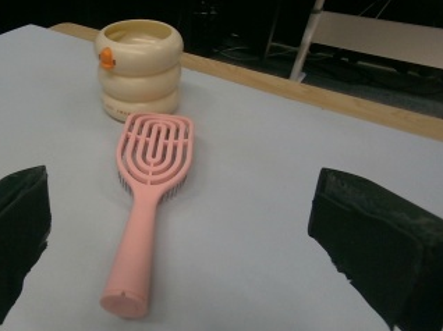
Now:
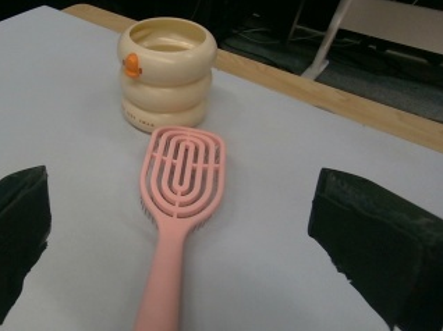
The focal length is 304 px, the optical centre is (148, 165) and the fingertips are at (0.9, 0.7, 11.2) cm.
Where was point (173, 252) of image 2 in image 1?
[146, 214]
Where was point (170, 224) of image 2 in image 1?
[144, 190]
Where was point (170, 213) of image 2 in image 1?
[144, 181]
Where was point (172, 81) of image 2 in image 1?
[143, 70]
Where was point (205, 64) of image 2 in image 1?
[173, 55]
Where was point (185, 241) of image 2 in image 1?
[158, 205]
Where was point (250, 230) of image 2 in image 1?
[219, 197]
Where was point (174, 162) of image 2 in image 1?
[148, 139]
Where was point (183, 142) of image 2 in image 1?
[156, 124]
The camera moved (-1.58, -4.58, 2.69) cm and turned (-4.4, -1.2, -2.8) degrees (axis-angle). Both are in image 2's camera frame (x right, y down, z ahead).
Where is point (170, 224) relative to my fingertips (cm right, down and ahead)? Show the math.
Match in image 1: (144, 190)
Lens distortion: small
With the camera's turn undone = (144, 190) rotated by (4.4, 1.2, 2.8) degrees = (150, 167)
Parallax in y = 167 - 224 = -57 px
Pixels from centre = 167 - 165 = 2 px
Depth = (focal length * move down - pixels from centre * move ahead) / parallax = (304 * (-4.58) - 2 * 2.69) / (-57) = (-1392.32 - 5.38) / (-57) = -1397.7 / (-57) = 24.5 cm
Right of the camera = (x - centre x) * depth / focal length = (170 - 148) * 24.5 / 304 = 1.8 cm
Down from the camera = (y - centre y) * depth / focal length = (224 - 165) * 24.5 / 304 = 4.8 cm
From the fingertips = (right, down, depth) - fingertips = (1.8, 4.8, 24.5) - (0.9, 0.7, 11.2) = (0.9, 4.1, 13.3) cm
Is that point where the fingertips would close? no
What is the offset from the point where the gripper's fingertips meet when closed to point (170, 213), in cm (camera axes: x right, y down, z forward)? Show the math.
Match in image 1: (144, 181)
Lens distortion: small
With the camera's turn undone = (144, 181) rotated by (4.4, 1.2, 2.8) degrees = (150, 158)
Parallax in y = 158 - 213 = -55 px
Pixels from centre = 158 - 165 = -7 px
Depth = (focal length * move down - pixels from centre * move ahead) / parallax = (304 * (-4.58) - (-7) * 2.69) / (-55) = (-1392.32 - (-18.83)) / (-55) = -1373.49 / (-55) = 25.0 cm
Right of the camera = (x - centre x) * depth / focal length = (170 - 148) * 25.0 / 304 = 1.8 cm
Down from the camera = (y - centre y) * depth / focal length = (213 - 165) * 25.0 / 304 = 3.9 cm
From the fingertips = (right, down, depth) - fingertips = (1.8, 3.9, 25.0) - (0.9, 0.7, 11.2) = (0.9, 3.2, 13.8) cm
Is that point where the fingertips would close? no
